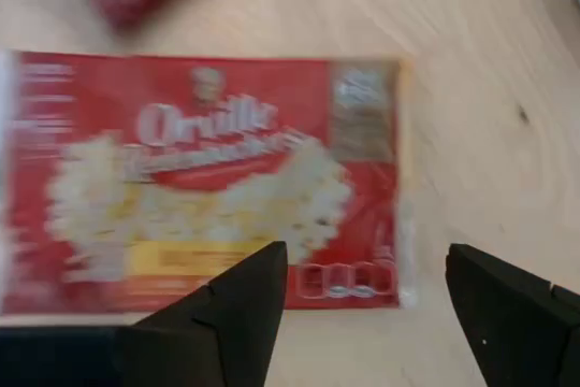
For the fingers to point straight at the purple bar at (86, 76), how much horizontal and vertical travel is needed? No purple bar in view, so I can't say.
